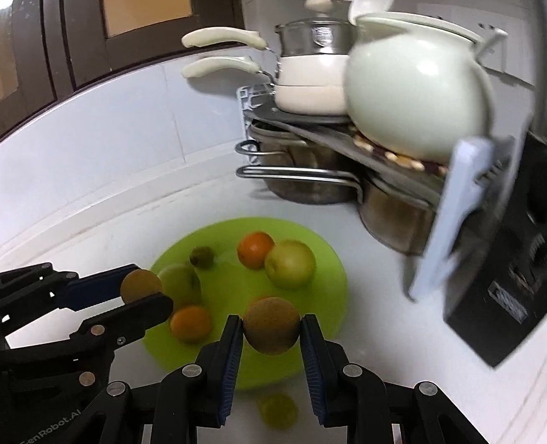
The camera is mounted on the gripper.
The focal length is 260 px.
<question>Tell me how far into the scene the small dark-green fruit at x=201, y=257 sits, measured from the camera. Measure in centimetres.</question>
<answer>Roughly 28.2 cm.</answer>
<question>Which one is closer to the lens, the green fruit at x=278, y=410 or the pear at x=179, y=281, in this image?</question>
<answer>The green fruit.</answer>
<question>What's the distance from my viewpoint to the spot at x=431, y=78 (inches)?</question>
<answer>Roughly 5.6 in.</answer>
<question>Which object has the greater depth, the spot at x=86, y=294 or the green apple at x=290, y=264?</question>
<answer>The green apple at x=290, y=264.</answer>
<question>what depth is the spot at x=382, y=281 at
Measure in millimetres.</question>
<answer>Roughly 261 mm.</answer>
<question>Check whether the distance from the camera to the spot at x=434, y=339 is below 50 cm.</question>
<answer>Yes.</answer>
